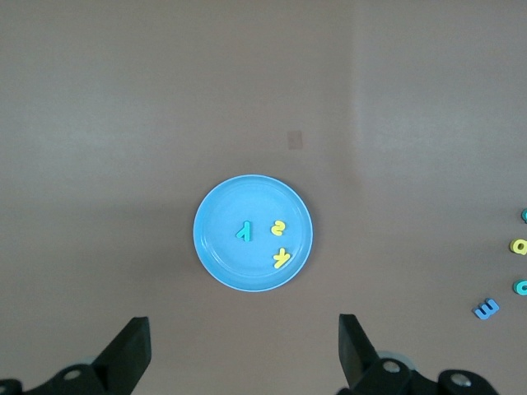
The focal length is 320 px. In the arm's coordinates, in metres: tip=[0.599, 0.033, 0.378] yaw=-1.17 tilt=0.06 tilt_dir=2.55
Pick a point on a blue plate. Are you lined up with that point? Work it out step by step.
Blue plate: at (253, 226)
Spot straight below the gripper: (272, 210)
Error right in the image ~ -0.033 m
Error up in the image ~ -0.027 m
Image right, in the arm's axes = (cos(yaw), sin(yaw)) = (cos(-1.17), sin(-1.17)) = (0.390, -0.921)
Image up, in the arm's axes = (-sin(yaw), cos(yaw)) = (0.921, 0.390)
Move = error right * image right + error up * image up = -0.033 * (0.390, -0.921) + (-0.027) * (0.921, 0.390) = (-0.038, 0.020) m
Target = tip + move = (0.599, 0.033) + (-0.038, 0.020) = (0.561, 0.053) m
Distance to move = sqrt((-0.038)**2 + 0.020**2) = 0.043 m
Lined up (within 0.02 m)? 0.043 >= 0.02, so no
